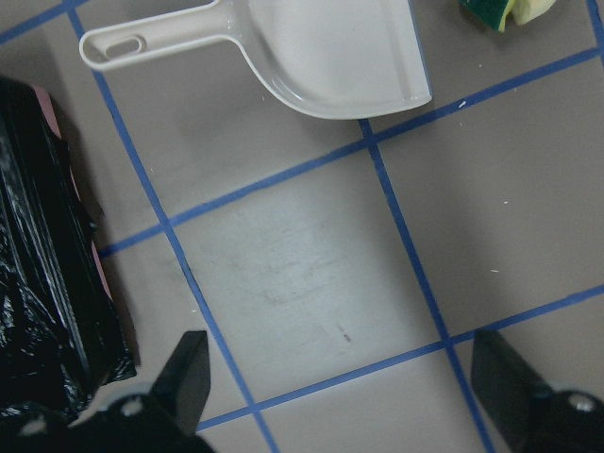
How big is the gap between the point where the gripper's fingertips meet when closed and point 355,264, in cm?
31.9

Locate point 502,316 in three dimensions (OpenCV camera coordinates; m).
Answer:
(0.208, 0.099, 0.478)

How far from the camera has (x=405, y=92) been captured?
17.19 inches

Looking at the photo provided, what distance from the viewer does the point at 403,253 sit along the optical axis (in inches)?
18.53

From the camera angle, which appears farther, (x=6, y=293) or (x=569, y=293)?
(x=569, y=293)

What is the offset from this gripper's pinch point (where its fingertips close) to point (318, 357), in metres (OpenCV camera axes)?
(-0.002, 0.111, 0.340)

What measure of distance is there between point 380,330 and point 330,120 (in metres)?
0.23

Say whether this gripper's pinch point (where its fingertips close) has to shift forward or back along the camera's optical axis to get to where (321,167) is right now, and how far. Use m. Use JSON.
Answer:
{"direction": "forward", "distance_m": 0.299}

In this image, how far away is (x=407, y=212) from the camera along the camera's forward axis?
46.2cm

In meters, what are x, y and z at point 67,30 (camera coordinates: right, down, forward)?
(-0.248, -0.199, 0.448)

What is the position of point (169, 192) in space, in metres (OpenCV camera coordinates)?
(-0.151, -0.036, 0.473)

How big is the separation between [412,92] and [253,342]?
12.54 inches

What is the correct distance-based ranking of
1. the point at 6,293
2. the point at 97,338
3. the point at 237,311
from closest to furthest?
the point at 6,293
the point at 97,338
the point at 237,311

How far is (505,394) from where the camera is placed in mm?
120

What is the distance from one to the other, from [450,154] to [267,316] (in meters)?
0.26

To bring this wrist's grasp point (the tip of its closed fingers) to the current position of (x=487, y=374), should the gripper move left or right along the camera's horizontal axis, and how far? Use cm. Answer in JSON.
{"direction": "right", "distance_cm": 4.1}

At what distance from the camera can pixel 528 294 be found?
471mm

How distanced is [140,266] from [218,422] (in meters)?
0.21

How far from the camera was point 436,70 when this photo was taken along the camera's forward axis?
1.426 feet

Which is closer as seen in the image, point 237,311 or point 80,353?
point 80,353

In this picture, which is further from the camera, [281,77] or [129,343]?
[129,343]

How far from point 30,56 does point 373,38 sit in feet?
1.16

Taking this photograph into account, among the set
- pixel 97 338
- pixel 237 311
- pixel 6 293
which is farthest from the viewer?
pixel 237 311

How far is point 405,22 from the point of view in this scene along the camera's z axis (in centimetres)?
42.7

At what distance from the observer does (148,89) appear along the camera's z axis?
454 millimetres

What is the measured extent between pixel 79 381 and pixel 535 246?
0.48 meters

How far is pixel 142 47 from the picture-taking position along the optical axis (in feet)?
1.22
